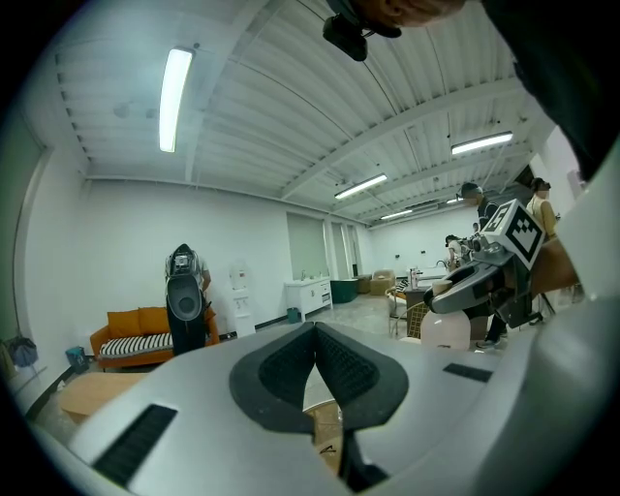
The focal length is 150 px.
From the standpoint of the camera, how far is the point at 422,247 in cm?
474.4

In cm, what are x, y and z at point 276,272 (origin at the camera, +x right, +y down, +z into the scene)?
(-79.6, 50.8, 304.1)

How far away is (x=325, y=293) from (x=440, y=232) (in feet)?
15.701

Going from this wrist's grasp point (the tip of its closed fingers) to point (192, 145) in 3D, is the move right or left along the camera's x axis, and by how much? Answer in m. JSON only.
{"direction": "left", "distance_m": 1.513}

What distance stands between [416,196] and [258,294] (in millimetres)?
5349

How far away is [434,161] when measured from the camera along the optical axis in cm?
226.1

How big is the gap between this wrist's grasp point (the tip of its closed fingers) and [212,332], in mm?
2220

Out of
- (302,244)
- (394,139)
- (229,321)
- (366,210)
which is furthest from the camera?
(366,210)

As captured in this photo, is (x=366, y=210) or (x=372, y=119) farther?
(x=366, y=210)

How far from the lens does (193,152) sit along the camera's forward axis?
139.0cm

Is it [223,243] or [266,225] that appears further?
[266,225]

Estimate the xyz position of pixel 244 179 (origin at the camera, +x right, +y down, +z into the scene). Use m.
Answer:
(-1.353, -1.356, 2.546)

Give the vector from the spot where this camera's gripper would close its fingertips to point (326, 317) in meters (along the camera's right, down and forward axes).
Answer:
(0.262, 1.369, 2.761)

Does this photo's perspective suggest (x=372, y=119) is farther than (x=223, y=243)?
No

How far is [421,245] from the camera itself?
4.759 metres

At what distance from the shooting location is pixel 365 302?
3451 millimetres

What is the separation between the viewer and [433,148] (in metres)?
1.893

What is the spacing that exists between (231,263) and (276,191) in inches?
72.89

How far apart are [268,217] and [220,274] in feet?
5.113

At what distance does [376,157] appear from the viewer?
7.530 ft

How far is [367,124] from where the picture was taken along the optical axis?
157.0 centimetres

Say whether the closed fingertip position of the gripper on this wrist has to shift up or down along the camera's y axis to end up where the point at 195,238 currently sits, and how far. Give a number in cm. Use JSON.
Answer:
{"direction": "up", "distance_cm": 22.3}

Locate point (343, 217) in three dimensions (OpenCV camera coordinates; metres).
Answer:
(1.068, -1.143, 5.171)

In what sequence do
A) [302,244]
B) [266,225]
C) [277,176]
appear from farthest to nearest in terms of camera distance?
[302,244]
[266,225]
[277,176]

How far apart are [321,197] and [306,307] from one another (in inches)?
108.97

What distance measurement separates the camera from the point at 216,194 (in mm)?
2373

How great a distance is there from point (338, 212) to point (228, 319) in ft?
13.754
